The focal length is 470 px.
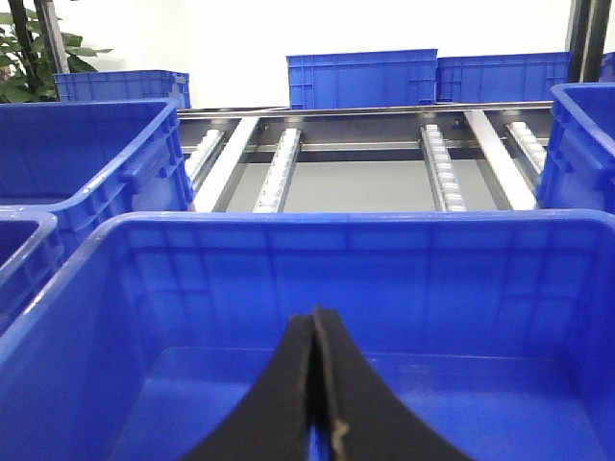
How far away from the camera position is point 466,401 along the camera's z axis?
0.422 m

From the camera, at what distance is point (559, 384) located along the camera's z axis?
429 millimetres

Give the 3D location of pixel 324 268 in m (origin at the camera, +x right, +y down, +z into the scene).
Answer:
(0.018, 0.043, 0.420)

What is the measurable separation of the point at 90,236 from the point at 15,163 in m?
0.498

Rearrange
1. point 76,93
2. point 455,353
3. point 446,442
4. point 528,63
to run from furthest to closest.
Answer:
point 76,93, point 528,63, point 455,353, point 446,442

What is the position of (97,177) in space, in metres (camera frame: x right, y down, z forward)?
(-0.215, -0.044, 0.494)

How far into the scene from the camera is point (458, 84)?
166.3 cm

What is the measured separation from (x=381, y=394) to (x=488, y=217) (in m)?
0.334

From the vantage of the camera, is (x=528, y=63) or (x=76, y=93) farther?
(x=76, y=93)

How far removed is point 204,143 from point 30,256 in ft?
2.119

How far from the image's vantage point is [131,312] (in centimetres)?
43.9

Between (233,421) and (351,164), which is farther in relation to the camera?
(351,164)

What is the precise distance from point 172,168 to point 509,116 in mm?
708

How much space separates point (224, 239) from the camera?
16.36 inches

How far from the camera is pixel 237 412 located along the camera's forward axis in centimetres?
7.4

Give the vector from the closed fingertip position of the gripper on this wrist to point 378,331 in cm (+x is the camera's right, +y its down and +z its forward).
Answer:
(6.8, 7.6, 34.1)

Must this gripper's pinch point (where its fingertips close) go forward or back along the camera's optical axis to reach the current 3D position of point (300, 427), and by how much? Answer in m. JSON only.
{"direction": "back", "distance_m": 0.047}

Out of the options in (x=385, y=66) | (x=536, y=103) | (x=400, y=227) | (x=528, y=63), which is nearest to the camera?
(x=400, y=227)

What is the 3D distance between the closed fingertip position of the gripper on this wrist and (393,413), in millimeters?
46

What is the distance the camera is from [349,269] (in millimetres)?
418

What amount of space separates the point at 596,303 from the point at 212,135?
812mm

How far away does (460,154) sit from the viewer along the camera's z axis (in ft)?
3.295

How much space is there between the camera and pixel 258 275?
17.04 inches

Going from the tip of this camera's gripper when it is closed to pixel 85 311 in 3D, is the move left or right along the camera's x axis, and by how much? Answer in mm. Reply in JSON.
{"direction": "left", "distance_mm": 172}

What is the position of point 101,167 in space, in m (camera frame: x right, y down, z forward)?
(-0.328, -0.084, 0.768)

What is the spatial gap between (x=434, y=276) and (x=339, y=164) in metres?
0.639

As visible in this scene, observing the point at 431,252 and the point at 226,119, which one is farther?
the point at 226,119
